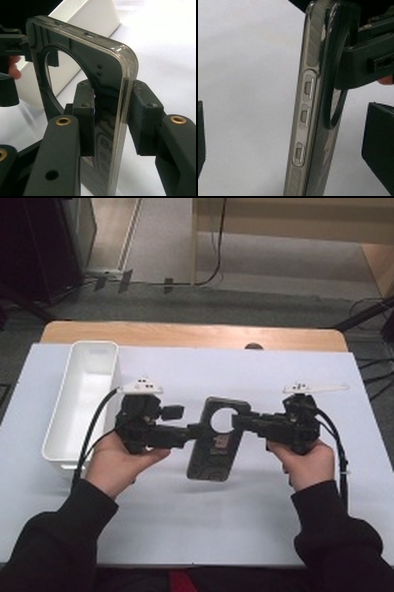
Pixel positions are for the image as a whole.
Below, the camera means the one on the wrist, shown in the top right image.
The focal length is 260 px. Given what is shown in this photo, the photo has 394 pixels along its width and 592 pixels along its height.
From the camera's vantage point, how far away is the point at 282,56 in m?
0.393

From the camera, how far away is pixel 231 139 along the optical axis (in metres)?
0.257

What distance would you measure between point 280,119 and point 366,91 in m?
0.180

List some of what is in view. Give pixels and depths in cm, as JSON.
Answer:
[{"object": "case", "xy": [311, 122], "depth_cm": 10.8}]

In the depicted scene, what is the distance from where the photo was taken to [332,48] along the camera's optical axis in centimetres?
10.4

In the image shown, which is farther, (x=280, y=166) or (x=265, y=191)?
(x=280, y=166)

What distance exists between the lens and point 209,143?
24.3cm

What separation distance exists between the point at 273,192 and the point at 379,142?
0.522 feet

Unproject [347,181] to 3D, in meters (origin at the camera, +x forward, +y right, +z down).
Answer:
(0.294, 0.056, 0.092)

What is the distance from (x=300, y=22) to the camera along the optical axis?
484 millimetres

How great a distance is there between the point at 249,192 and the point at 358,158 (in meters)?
0.151

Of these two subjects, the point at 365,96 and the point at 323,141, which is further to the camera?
the point at 365,96

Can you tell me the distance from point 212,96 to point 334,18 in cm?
21.5

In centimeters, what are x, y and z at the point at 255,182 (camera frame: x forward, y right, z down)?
(24.0, -3.9, 8.0)

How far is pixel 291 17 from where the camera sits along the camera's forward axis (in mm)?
481

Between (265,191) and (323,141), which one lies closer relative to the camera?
(323,141)

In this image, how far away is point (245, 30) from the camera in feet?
1.293

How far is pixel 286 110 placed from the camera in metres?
0.323
